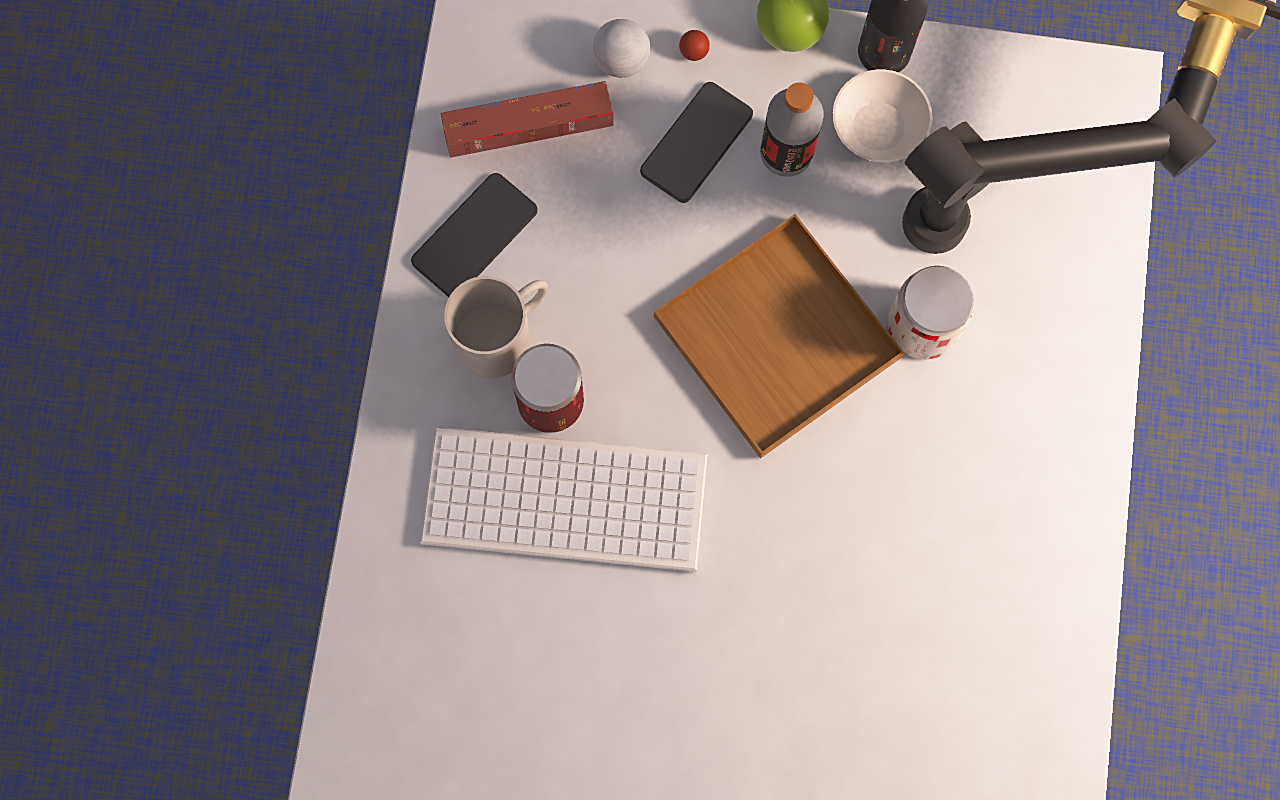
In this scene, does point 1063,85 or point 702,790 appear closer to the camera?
point 702,790

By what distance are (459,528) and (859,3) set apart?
1.278 meters

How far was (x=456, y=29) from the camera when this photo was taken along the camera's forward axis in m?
2.101

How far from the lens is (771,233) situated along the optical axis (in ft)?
6.641

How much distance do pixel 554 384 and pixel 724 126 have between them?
39.6 cm

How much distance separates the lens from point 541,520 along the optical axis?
6.382 feet

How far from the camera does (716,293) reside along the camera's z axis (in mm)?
2023

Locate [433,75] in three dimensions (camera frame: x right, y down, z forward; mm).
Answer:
(-240, -378, 2087)

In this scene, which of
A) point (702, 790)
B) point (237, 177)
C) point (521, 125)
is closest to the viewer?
point (702, 790)

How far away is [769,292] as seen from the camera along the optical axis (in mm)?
2024

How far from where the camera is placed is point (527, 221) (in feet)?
6.685

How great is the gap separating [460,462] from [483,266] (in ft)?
0.751

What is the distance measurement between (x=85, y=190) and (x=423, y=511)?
1.074 meters

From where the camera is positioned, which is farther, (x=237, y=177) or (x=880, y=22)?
(x=237, y=177)

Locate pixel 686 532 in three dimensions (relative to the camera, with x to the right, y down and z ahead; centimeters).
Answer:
(5.0, 14.4, 194.3)

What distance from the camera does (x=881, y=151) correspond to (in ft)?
6.768

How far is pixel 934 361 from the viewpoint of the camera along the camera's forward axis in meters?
2.009
